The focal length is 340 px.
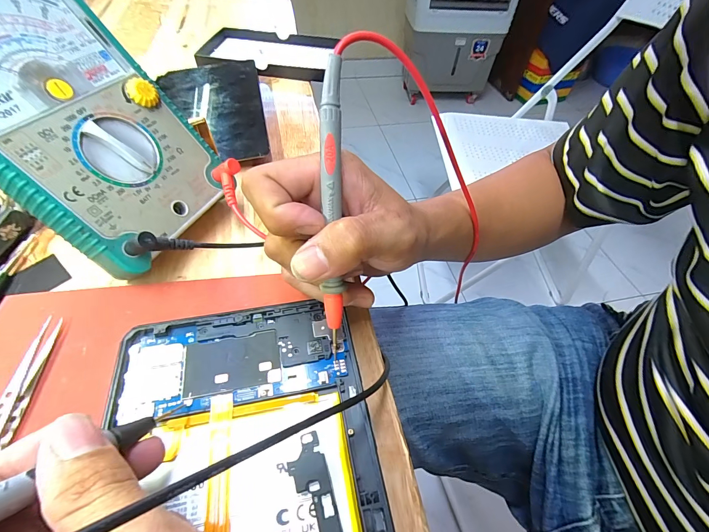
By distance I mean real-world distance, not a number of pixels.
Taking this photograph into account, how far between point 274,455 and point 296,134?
301mm

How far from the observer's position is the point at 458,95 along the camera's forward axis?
1971 millimetres

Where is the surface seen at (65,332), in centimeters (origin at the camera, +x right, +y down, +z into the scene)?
(-16.5, 3.8, 19.2)

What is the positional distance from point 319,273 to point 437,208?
11.8 centimetres

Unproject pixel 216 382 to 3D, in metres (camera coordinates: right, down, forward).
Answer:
(-0.071, 0.060, 0.174)

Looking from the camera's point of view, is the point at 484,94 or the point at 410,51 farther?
the point at 484,94

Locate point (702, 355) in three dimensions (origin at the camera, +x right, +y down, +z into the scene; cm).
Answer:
(21.2, 5.4, 20.6)

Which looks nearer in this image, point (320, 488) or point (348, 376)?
point (320, 488)

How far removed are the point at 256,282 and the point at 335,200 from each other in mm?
92

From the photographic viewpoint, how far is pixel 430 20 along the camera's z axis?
1.61m

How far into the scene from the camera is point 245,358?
18.3 cm

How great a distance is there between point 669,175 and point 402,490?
0.906ft

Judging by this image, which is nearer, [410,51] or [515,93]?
[410,51]

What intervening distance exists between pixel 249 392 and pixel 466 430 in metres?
0.20

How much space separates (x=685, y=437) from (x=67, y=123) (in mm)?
418

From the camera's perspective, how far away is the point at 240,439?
0.16 meters

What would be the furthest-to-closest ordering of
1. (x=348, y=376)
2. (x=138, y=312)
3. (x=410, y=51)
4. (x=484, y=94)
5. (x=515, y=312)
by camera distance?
1. (x=484, y=94)
2. (x=410, y=51)
3. (x=515, y=312)
4. (x=138, y=312)
5. (x=348, y=376)

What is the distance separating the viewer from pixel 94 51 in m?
0.20

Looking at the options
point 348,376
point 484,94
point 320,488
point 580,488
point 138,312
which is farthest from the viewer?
point 484,94

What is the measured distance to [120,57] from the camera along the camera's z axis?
0.696ft

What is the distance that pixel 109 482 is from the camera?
99 mm

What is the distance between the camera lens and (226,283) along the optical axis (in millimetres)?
221

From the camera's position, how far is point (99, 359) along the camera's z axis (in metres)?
0.18
